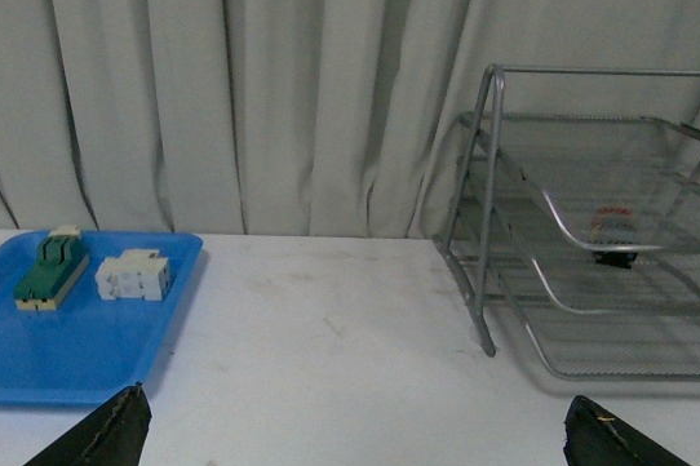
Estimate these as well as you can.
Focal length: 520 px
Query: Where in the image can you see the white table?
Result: (328, 393)
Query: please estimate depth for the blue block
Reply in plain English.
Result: I can't tell, because I don't see any blue block.
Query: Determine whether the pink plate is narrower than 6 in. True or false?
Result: This photo doesn't show any pink plate.
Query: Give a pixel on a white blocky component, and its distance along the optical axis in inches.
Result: (136, 278), 23.1 in
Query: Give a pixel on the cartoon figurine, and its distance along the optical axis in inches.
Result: I don't see the cartoon figurine anywhere in the frame.
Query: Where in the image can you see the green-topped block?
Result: (49, 269)
